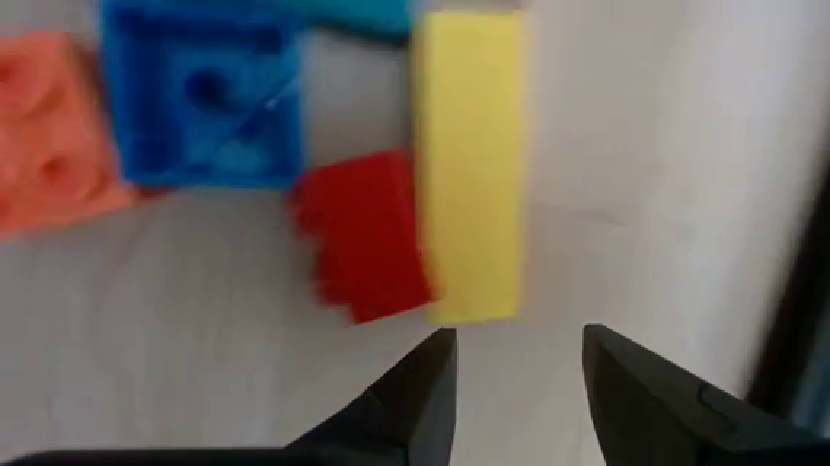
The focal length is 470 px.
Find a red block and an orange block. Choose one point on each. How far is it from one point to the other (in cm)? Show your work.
Red block: at (366, 235), depth ≈ 9.3 cm
Orange block: at (51, 133), depth ≈ 8.1 cm
Offset in the image plane ≈ 5.5 cm
Depth offset = 9.3 − 8.1 = 1.2 cm
Distance = √(offset in the image plane² + depth offset²) = √(5.5² + 1.2²) = 5.6 cm
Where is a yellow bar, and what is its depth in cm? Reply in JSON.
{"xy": [469, 162], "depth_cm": 10.7}
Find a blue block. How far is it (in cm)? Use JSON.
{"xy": [206, 93], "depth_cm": 8.7}
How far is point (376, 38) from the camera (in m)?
0.11
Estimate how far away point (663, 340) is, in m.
0.15
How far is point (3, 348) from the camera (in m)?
0.10
